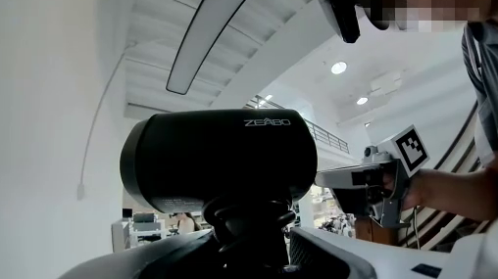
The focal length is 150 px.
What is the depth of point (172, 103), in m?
1.85
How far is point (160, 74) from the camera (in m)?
1.35
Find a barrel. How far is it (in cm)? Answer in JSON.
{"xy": [222, 162], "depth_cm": 9.9}
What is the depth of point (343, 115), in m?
6.83
